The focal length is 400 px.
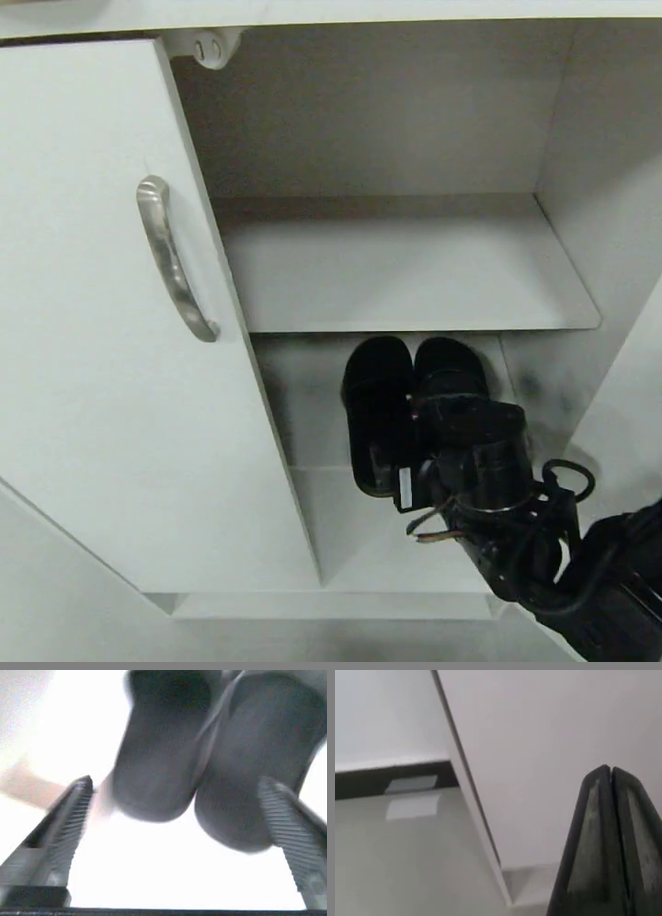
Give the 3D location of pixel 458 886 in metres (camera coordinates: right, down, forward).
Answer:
(-0.053, 0.131, 0.582)

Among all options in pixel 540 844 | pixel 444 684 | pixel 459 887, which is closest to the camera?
pixel 444 684

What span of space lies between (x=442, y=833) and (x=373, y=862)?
0.343 ft

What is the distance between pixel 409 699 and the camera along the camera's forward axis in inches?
22.49

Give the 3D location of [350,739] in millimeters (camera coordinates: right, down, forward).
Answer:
(-207, -77, 626)

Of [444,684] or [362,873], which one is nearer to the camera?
[444,684]

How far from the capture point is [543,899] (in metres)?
0.55

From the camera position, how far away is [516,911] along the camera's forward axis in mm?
548

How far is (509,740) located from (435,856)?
1.115 feet

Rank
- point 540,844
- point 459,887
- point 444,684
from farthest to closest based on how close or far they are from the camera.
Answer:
point 459,887 > point 540,844 > point 444,684

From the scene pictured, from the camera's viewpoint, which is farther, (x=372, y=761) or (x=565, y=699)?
(x=372, y=761)

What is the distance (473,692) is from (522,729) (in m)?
0.05

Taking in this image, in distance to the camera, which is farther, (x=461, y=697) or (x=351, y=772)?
(x=351, y=772)

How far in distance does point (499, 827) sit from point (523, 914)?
0.649 feet

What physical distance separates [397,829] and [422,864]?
76 mm

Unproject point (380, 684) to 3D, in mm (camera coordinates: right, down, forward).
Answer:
(-147, -140, 554)

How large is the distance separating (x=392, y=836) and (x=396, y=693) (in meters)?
0.22

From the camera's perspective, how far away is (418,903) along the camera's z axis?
1.891ft

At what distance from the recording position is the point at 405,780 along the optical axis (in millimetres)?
675

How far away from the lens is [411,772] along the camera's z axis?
0.66 m

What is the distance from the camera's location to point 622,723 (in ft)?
1.01

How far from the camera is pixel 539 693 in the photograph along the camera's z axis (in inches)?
11.35

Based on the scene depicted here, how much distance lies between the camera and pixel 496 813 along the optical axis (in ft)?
1.26
